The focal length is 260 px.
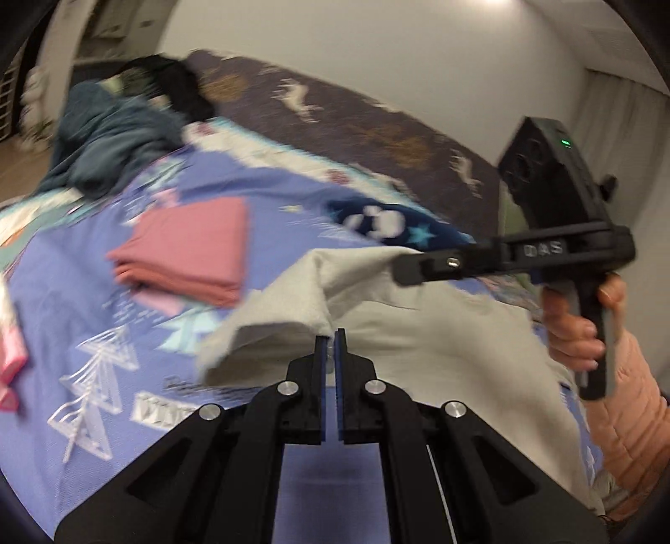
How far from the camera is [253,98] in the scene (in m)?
0.93

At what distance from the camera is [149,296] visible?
0.958 ft

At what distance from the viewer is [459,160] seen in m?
1.22

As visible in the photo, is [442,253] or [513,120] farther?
[513,120]

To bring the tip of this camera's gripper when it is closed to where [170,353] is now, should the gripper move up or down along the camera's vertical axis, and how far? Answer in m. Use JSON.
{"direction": "down", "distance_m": 0.054}

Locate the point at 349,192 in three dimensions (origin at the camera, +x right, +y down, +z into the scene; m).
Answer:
(0.054, -0.253, 0.787)

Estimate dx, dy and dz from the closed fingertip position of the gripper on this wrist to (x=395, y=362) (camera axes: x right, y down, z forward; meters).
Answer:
(0.067, 0.061, 0.127)

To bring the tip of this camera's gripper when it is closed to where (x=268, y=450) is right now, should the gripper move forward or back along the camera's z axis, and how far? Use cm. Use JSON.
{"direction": "back", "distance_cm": 8.0}

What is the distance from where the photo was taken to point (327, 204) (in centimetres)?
61.0

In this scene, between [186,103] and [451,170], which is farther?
[451,170]

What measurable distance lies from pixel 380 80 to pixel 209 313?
1.37 metres

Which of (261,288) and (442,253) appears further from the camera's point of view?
(261,288)

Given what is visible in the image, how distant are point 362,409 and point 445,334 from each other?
0.981 feet

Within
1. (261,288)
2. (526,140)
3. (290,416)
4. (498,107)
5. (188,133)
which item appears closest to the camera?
(290,416)

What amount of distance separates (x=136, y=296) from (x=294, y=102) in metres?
1.08

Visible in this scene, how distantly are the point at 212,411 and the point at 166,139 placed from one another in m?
0.75

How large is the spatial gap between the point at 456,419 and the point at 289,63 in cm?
146.4

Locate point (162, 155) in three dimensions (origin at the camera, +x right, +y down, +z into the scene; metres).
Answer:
(-0.455, -0.313, 0.529)

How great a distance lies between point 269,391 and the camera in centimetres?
7.4

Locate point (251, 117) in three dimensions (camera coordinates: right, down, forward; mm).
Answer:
(-341, -655, 911)

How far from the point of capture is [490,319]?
0.43 meters

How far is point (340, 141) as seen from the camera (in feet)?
3.40

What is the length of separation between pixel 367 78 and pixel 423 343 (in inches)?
52.80

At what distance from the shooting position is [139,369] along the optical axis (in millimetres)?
212

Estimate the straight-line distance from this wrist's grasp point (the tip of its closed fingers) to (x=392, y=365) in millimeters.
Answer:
151

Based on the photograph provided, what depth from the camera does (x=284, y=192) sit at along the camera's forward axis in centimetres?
66.0

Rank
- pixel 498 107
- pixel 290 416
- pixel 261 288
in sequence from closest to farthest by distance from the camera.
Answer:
pixel 290 416, pixel 261 288, pixel 498 107
